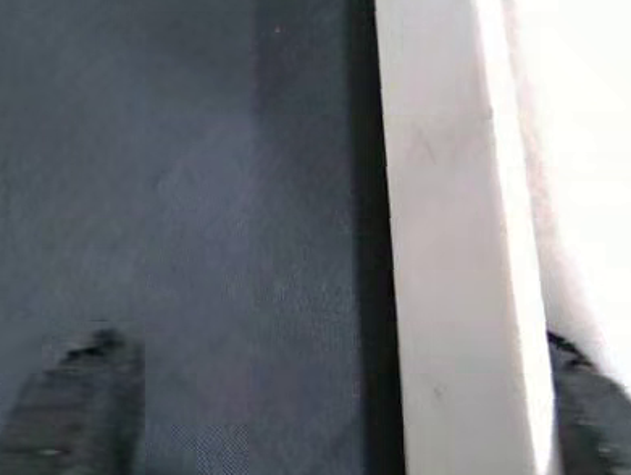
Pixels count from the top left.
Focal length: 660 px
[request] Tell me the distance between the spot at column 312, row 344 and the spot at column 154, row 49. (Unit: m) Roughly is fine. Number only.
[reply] 0.08
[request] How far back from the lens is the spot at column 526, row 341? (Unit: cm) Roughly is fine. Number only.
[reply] 8
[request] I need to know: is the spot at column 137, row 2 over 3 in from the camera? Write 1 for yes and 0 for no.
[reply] 1
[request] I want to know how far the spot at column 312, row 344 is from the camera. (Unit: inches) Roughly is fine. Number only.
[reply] 5
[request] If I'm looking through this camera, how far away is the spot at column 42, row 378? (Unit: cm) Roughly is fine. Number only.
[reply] 8
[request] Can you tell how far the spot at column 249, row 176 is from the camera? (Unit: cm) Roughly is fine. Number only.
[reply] 14
